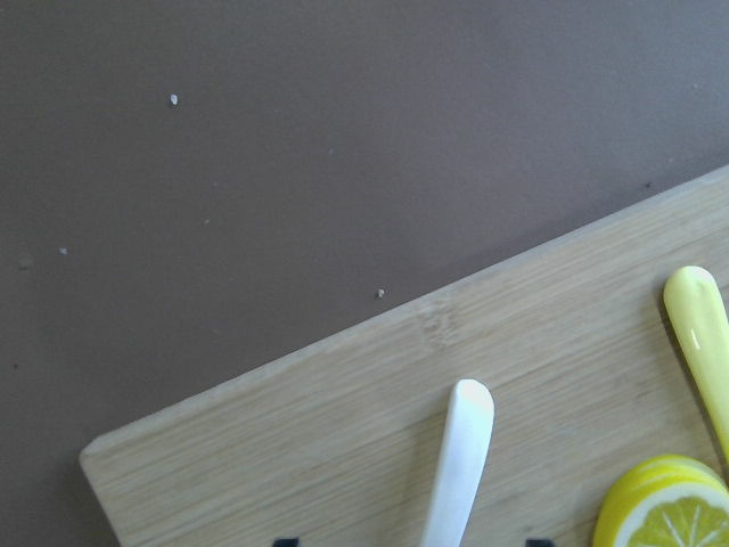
> depth from camera for the surface at (480, 381)
Answer in inches.
About 8.0 inches.
> distance from camera to the surface at (68, 302)? Answer in inches.
About 8.1 inches.
> Please tell me the depth of the surface at (485, 75) as seen from the camera. Answer in inches.
About 8.4 inches.
> Is the gap between the camera and the surface at (197, 122) smaller than 20 inches? Write 1 for yes and 0 for no.
1
> Can you estimate how far the surface at (488, 140) is from the surface at (197, 122)? Answer in inches.
About 4.6 inches.
> Estimate how far from the lens the surface at (401, 166) is. Answer in inches.
About 8.4 inches.
